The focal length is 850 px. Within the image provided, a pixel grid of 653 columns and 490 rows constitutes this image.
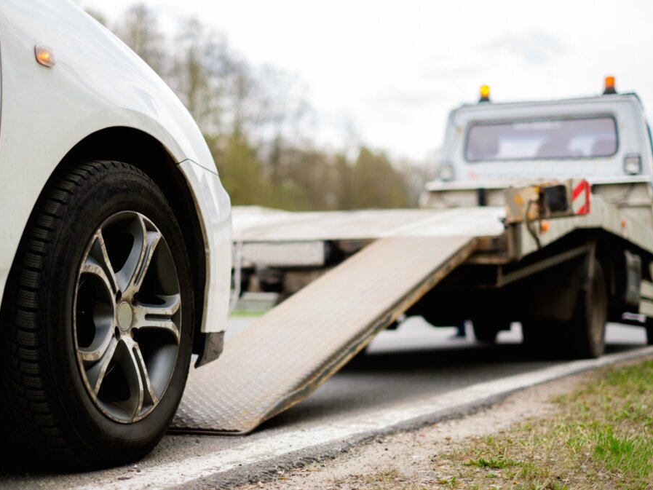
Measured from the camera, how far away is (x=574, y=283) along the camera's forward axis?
668 centimetres

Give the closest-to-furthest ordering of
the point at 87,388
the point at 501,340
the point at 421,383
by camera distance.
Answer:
the point at 87,388 < the point at 421,383 < the point at 501,340

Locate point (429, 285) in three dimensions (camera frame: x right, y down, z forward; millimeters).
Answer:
(583, 228, 4869)

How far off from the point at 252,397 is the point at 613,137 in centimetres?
643

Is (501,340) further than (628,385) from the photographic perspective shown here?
Yes

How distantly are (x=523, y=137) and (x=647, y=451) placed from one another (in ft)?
21.5

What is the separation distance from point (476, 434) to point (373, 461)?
2.27 feet

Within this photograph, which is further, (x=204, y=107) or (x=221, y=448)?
(x=204, y=107)

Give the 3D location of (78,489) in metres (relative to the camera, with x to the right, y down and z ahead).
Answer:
(-0.68, 0.67, 2.34)

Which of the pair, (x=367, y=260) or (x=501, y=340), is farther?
(x=501, y=340)

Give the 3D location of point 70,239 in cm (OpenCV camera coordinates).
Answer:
(-71, -2, 236)

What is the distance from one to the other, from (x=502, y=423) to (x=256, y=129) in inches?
1290

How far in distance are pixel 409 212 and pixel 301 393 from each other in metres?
3.90

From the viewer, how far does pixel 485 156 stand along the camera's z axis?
9.27 m

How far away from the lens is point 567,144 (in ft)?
29.5

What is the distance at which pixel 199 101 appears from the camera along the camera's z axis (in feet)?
86.4

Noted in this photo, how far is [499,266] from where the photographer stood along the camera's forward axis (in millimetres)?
5601

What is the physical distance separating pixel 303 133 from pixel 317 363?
36211 millimetres

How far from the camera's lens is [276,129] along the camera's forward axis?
37033mm

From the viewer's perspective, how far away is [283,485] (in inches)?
102

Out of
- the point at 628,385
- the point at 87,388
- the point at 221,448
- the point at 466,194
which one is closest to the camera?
the point at 87,388

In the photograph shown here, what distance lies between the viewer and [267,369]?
3850mm

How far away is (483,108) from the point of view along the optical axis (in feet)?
30.9
